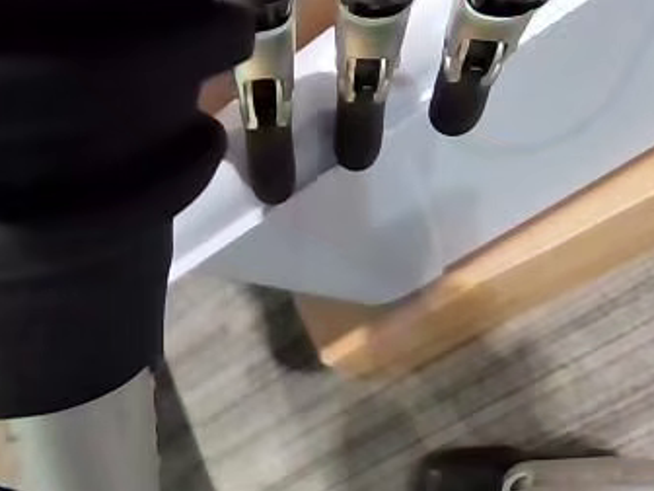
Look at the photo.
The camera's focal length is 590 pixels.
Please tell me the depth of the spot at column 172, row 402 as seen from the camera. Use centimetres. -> about 71.8 cm
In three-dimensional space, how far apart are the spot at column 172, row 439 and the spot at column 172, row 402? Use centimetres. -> about 4.5 cm
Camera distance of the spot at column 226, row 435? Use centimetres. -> about 68.0 cm
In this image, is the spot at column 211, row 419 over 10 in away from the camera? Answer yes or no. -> yes
